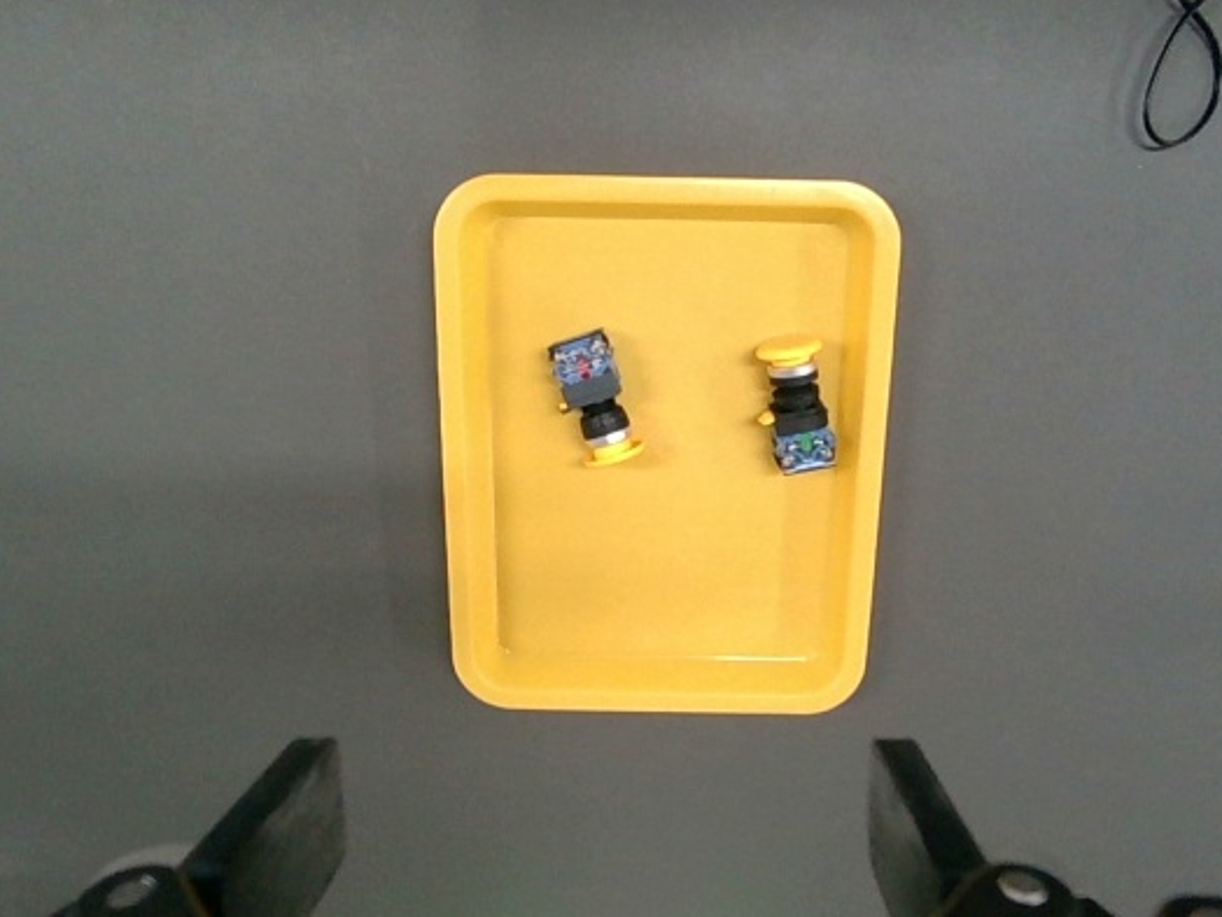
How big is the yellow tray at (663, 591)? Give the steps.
Actual span ≈ 33.5 cm
Edges: (658, 710), (669, 178)
Span in the image = √((669 − 658)² + (710 − 178)²) = 532 px
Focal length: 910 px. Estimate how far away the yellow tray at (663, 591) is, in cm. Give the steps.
Distance = focal length × actual span ÷ span in the image = 910 × 33.5 ÷ 532 = 57.3 cm
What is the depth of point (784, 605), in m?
0.599
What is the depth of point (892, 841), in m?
0.134
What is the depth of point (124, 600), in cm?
60.7
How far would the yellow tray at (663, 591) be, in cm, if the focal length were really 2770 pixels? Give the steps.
Distance = focal length × actual span ÷ span in the image = 2770 × 33.5 ÷ 532 = 174.4 cm
